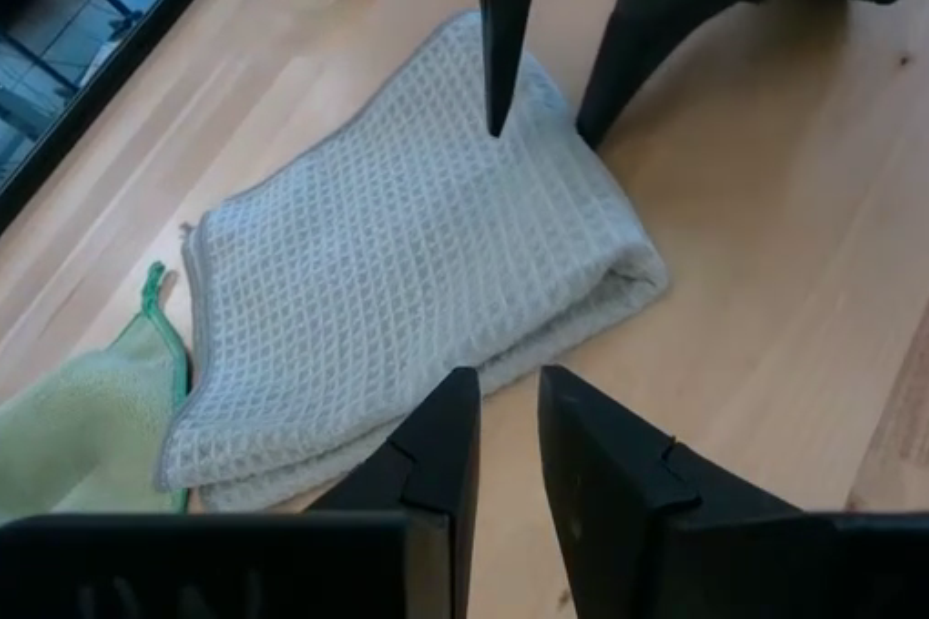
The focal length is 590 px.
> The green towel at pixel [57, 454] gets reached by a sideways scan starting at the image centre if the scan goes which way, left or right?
left
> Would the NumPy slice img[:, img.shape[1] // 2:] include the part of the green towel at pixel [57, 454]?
no
